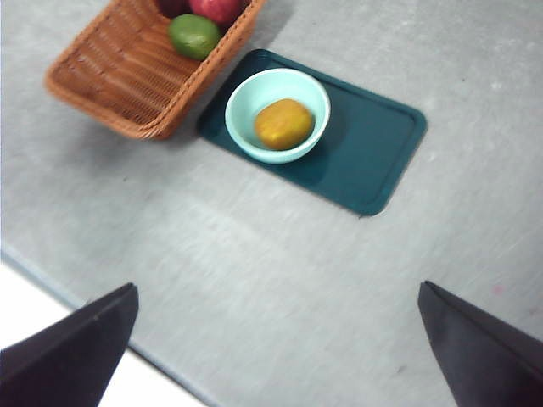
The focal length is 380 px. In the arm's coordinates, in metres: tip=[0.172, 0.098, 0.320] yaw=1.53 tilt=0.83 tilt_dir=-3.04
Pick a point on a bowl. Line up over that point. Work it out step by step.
Bowl: pixel (268, 86)
Spot straight below the gripper: (319, 358)
Error right in the picture: about -0.050 m
Error up in the picture: about 0.309 m
Picture right, in the arm's axes = (cos(yaw), sin(yaw)) = (cos(1.53), sin(1.53)) = (0.041, 0.999)
Picture up, in the arm's axes = (-sin(yaw), cos(yaw)) = (-0.999, 0.041)
Move = error right * picture right + error up * picture up = -0.050 * (0.041, 0.999) + 0.309 * (-0.999, 0.041) = (-0.311, -0.037) m
Goal = tip + move = (0.172, 0.098) + (-0.311, -0.037) = (-0.139, 0.061) m
Distance to move = sqrt((-0.311)^2 + (-0.037)^2) = 0.313 m
Lined up to begin with (within 0.02 m)? 0.313 >= 0.02, so no
